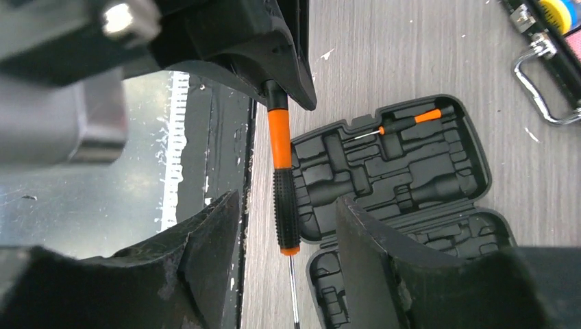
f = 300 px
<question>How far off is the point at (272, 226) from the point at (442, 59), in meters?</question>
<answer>around 0.335m</answer>
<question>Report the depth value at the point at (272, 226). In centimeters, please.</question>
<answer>around 43.0cm</answer>
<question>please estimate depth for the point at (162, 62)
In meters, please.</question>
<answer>around 0.092m</answer>
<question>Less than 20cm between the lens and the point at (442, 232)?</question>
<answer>no</answer>
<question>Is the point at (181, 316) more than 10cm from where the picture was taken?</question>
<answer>no</answer>
